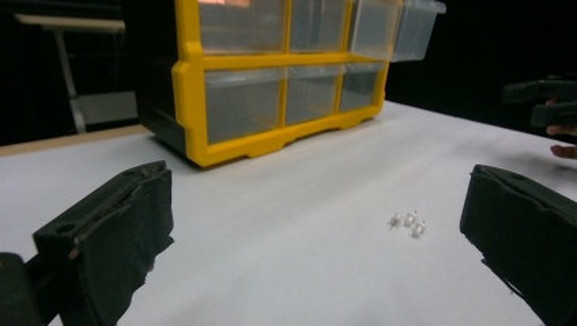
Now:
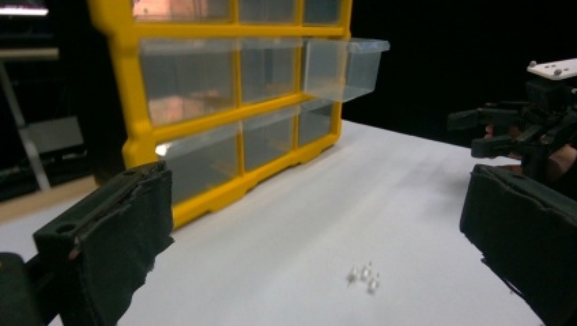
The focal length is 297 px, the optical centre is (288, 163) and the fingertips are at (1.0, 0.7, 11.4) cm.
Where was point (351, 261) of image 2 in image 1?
[393, 210]
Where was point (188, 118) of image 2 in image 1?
[237, 53]
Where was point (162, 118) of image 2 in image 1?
[213, 47]
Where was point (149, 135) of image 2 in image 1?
[199, 58]
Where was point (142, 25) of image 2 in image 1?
out of view
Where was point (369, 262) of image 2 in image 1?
[414, 211]
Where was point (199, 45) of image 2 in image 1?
out of view
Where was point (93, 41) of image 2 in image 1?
out of view
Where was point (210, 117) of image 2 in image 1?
[258, 56]
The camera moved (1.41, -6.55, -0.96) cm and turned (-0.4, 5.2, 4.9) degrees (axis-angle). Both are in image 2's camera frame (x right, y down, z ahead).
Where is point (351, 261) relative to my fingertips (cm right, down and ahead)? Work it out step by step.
Match in image 1: (393, 210)
Lens distortion: small
Corrected for the turn = (393, 210) rotated by (0.4, -5.2, -4.9) degrees = (367, 199)
Parallax in y = 199 - 261 = -62 px
Pixels from centre = 199 - 163 = 36 px
Depth = (focal length * move down - pixels from centre * move ahead) / parallax = (297 * (-6.55) - 36 * (-0.96)) / (-62) = (-1945.35 - (-34.56)) / (-62) = -1910.79 / (-62) = 30.8 cm
Right of the camera: about 6.6 cm
Down from the camera: about 10.3 cm
From the fingertips = (right, down, depth) - fingertips = (6.6, 10.3, 30.8) - (1.0, 0.7, 11.4) = (5.6, 9.6, 19.4) cm
Between the fingers? no
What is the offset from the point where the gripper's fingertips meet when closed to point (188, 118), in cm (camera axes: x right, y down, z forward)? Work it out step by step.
Match in image 1: (237, 53)
Lens distortion: small
Corrected for the turn = (237, 53) rotated by (0.4, -5.2, -4.9) degrees = (199, 54)
Parallax in y = 54 - 118 = -64 px
Pixels from centre = 54 - 163 = -109 px
Depth = (focal length * move down - pixels from centre * move ahead) / parallax = (297 * (-6.55) - (-109) * (-0.96)) / (-64) = (-1945.35 - 104.64) / (-64) = -2049.99 / (-64) = 32.0 cm
Right of the camera = (x - centre x) * depth / focal length = (188 - 288) * 32.0 / 297 = -10.8 cm
Down from the camera = (y - centre y) * depth / focal length = (118 - 163) * 32.0 / 297 = -4.8 cm
From the fingertips = (right, down, depth) - fingertips = (-10.8, -4.8, 32.0) - (1.0, 0.7, 11.4) = (-11.8, -5.5, 20.6) cm
Between the fingers? no
